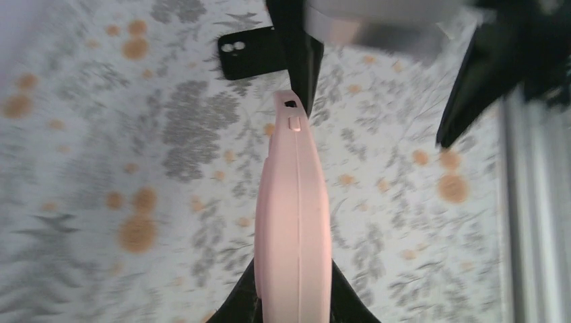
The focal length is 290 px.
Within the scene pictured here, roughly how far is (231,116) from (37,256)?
28.9cm

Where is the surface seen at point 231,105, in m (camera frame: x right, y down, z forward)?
(-0.077, -0.078, 0.413)

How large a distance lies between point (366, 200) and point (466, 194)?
131 mm

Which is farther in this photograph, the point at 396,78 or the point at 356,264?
the point at 396,78

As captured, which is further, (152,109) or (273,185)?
(152,109)

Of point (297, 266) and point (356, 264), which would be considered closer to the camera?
point (297, 266)

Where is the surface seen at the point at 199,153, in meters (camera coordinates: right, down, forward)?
(-0.116, -0.010, 0.389)

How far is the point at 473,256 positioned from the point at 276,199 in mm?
379

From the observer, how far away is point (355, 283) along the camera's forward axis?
0.338m

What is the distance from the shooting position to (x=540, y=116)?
40.9 cm

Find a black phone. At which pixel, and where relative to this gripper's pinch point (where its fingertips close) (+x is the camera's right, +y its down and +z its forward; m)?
[251,54], offset (-0.055, -0.193, 0.342)

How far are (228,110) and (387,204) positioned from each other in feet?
0.813

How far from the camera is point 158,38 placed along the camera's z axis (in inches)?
17.74

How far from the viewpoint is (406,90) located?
16.68 inches

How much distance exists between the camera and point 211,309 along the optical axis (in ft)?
1.076

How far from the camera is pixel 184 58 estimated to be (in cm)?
43.8

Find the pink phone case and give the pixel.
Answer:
(293, 202)

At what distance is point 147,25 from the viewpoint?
459 mm

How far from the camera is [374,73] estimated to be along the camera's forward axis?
1.421 feet
